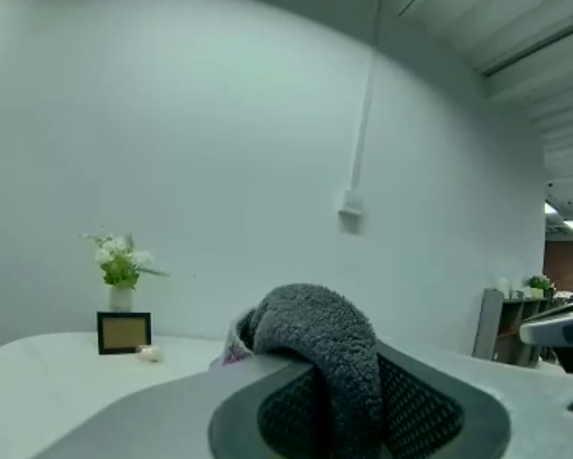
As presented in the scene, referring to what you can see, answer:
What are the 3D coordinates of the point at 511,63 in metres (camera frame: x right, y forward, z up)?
(1.392, 0.881, 1.143)

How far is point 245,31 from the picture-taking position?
828mm

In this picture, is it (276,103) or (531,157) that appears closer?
(276,103)

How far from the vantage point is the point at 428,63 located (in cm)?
100.4

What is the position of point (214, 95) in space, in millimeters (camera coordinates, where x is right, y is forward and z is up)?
(-284, 814, 484)

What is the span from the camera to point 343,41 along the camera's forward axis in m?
0.906

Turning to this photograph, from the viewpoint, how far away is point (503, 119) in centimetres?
114.0

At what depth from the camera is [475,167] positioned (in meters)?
1.060

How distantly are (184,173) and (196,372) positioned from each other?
2.009 ft

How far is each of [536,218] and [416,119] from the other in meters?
1.462

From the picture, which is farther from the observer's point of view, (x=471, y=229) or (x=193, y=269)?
(x=471, y=229)

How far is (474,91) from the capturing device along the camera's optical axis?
1.078m

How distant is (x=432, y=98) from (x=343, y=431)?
1429 mm

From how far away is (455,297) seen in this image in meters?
1.021

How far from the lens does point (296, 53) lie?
34.17 inches

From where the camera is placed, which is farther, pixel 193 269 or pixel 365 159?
pixel 365 159

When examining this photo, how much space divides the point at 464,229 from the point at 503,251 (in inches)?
18.59

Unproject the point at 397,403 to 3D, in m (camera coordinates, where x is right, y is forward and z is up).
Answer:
(0.036, 0.067, -0.064)

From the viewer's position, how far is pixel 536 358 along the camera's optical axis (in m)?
1.038

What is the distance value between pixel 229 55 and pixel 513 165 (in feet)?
6.169

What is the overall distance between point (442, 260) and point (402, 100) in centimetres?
84.7
